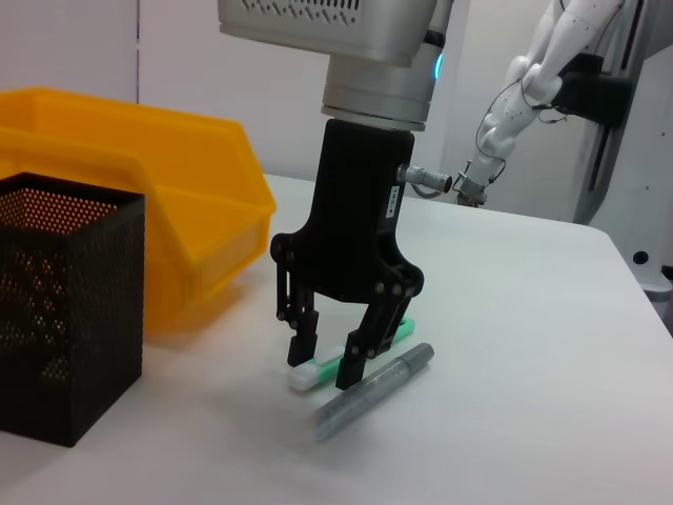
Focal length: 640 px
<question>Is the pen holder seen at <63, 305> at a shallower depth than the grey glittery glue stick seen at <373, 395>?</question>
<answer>yes</answer>
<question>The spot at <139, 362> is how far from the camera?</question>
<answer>36.5 cm</answer>
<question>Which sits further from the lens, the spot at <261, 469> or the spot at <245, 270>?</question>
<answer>the spot at <245, 270></answer>
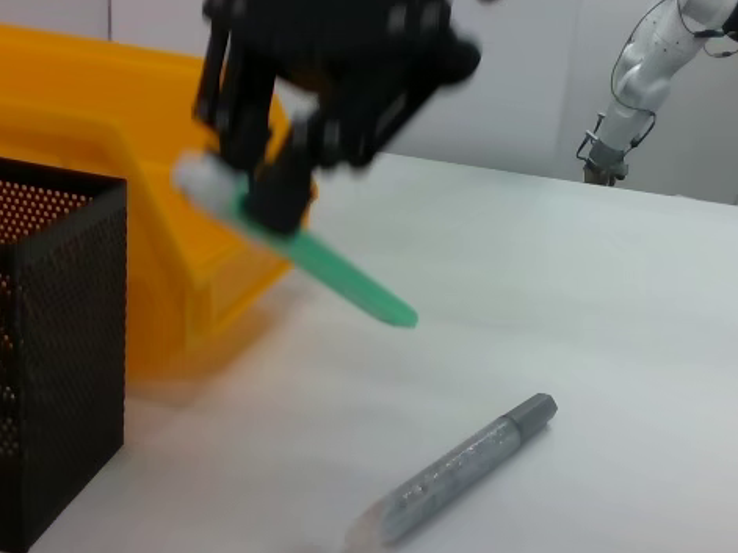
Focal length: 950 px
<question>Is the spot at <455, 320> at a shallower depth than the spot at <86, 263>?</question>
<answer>no</answer>
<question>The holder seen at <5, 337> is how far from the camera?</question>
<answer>28.7 cm</answer>
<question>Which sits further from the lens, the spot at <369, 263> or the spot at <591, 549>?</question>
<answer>the spot at <369, 263></answer>
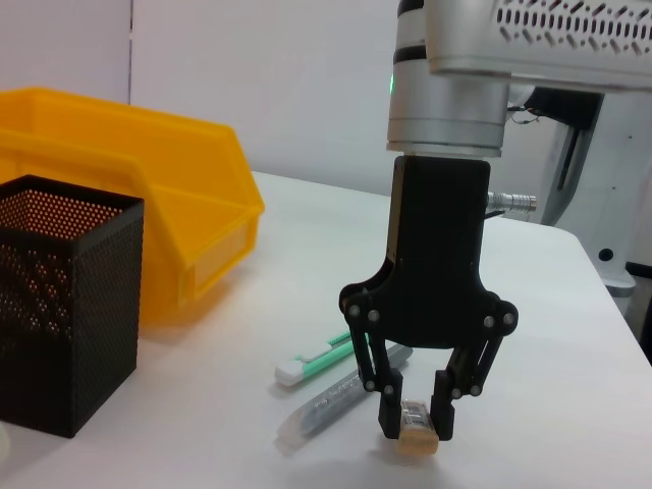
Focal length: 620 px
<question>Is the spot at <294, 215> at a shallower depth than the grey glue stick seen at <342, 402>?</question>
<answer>no</answer>
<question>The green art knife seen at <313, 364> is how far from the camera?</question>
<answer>39.0 cm</answer>
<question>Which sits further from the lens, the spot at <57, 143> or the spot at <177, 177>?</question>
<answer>the spot at <177, 177></answer>
